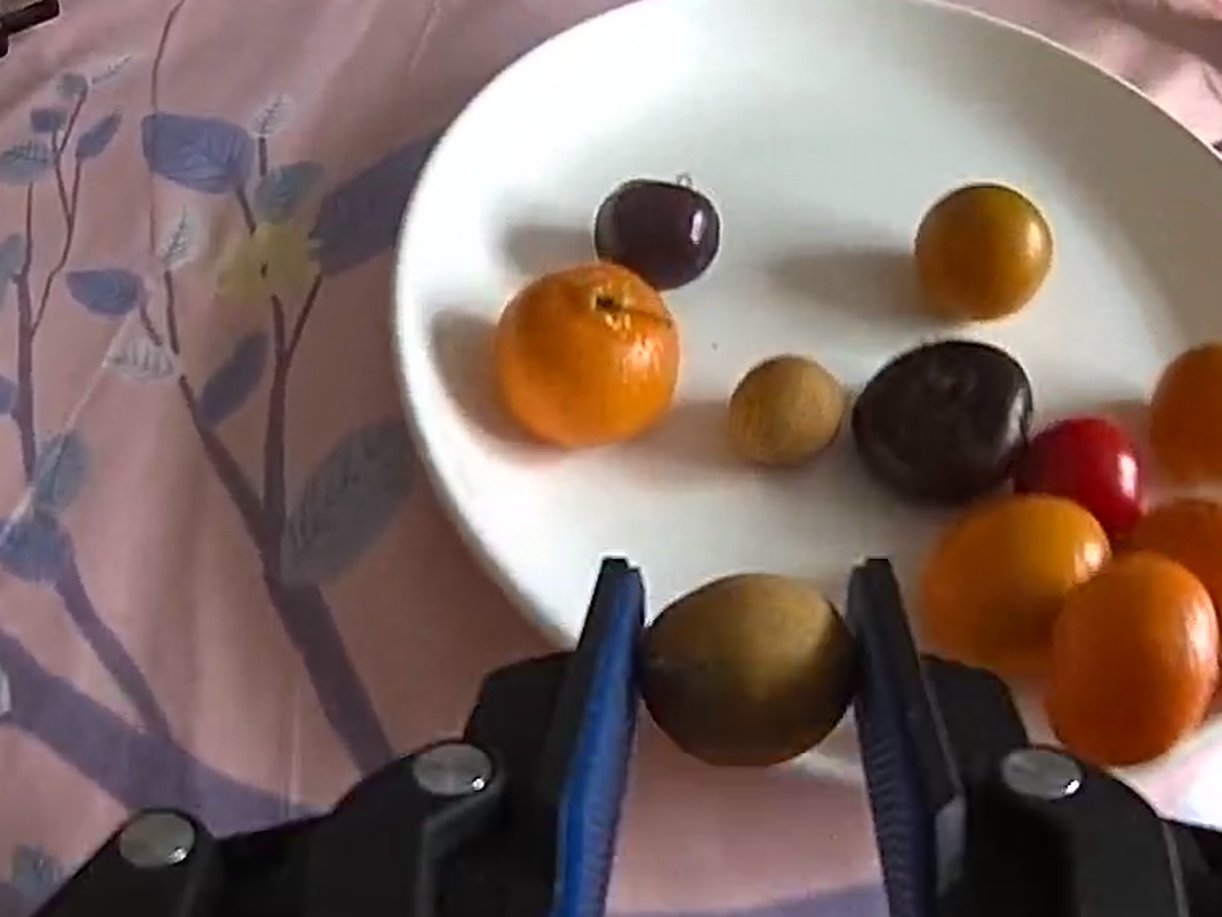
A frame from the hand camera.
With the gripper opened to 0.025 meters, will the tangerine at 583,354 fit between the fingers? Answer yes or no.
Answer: no
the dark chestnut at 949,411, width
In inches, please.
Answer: Roughly 1.5 inches.
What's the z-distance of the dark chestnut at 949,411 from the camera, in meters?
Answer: 0.216 meters.
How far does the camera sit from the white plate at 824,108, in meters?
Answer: Roughly 0.304 meters.
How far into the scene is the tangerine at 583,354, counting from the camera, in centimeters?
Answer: Estimated at 20.0 centimeters.
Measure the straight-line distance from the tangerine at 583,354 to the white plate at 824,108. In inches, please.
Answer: Somewhere around 5.6 inches.
